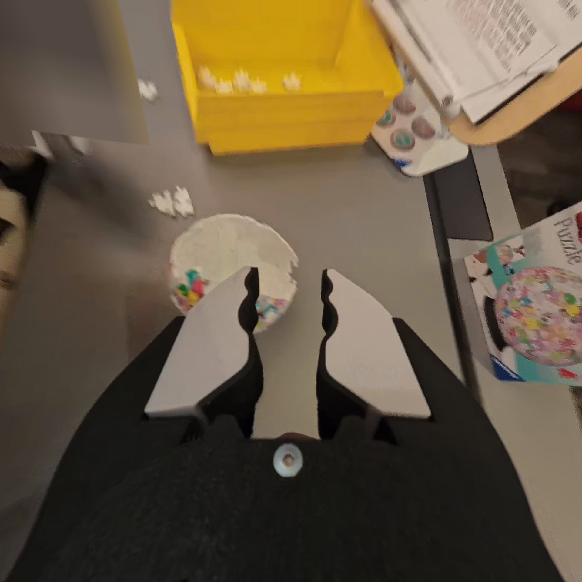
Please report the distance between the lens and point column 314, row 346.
Maybe 12.9 in.
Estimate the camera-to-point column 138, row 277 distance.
Roughly 12.4 in from the viewpoint.
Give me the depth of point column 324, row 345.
The camera is 3.2 in from point column 324, row 345.
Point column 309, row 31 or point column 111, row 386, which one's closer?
That's point column 111, row 386.
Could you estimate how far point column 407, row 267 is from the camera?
Close to 15.2 in.
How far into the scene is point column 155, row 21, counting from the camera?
Maybe 17.0 in.
